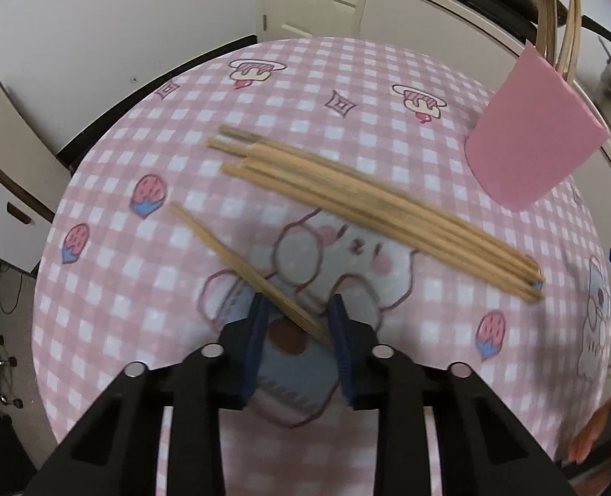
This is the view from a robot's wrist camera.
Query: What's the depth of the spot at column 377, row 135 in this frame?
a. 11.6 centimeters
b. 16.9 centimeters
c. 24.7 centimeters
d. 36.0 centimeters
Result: b. 16.9 centimeters
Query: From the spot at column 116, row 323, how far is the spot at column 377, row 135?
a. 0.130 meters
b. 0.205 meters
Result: b. 0.205 meters
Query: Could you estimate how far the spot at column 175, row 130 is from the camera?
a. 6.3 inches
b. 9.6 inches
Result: a. 6.3 inches
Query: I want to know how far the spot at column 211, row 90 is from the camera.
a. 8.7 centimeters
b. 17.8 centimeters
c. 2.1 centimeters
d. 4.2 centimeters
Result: b. 17.8 centimeters
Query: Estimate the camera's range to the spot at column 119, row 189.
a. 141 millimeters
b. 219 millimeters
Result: a. 141 millimeters
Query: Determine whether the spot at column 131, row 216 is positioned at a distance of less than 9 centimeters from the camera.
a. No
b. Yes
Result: a. No
